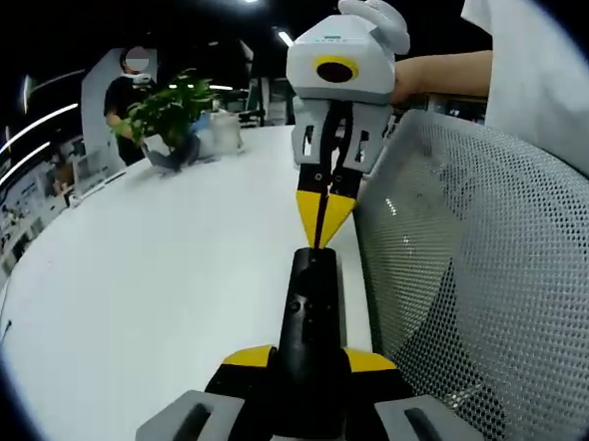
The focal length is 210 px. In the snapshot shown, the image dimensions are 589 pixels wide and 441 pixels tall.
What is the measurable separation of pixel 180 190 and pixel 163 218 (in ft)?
0.40

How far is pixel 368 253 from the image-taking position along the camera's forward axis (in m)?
0.22

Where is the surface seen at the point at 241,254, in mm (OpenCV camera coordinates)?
(-55, 34, 208)

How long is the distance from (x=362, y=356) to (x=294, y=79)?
0.585ft

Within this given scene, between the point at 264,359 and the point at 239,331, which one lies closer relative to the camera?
the point at 264,359

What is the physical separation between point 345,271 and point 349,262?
1.3 centimetres

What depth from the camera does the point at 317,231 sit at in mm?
169

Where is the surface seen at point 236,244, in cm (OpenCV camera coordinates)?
(-6.4, 2.6, 22.2)

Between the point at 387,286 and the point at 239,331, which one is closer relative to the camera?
the point at 239,331

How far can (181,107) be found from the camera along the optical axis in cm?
49.6

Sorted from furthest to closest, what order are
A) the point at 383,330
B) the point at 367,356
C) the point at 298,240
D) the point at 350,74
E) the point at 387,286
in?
the point at 298,240, the point at 387,286, the point at 383,330, the point at 350,74, the point at 367,356

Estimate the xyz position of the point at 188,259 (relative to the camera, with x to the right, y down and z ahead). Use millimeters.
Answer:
(-115, 39, 203)

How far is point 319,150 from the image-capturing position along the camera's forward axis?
0.523 feet

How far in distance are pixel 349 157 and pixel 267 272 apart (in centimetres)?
12.1

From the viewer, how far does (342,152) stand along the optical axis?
0.523 ft

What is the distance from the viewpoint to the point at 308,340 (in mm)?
100

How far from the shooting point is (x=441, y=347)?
10.9 centimetres

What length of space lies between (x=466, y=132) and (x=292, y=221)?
0.743ft

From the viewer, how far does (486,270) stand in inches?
4.02

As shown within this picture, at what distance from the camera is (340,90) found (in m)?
0.13

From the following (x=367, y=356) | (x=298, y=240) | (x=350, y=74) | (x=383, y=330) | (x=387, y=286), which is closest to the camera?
(x=367, y=356)

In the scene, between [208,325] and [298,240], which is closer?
[208,325]

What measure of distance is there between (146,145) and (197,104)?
8.41 inches
